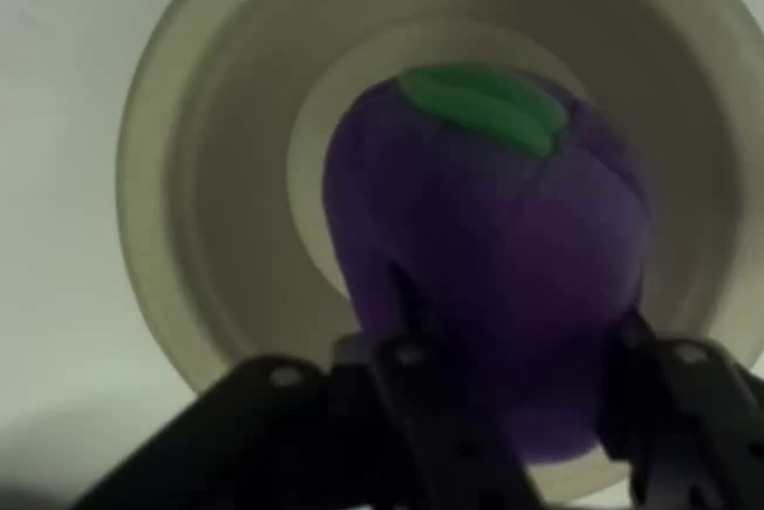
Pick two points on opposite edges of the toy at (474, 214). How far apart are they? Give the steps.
Physical size ~ 6.2 cm
Edge pixels: (348, 111), (611, 327)
Size in the image = sqrt((611 - 348)**2 + (327 - 111)**2) = 340 px
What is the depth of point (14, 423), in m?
0.292
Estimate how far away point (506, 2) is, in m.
0.214
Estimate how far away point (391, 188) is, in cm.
15.1
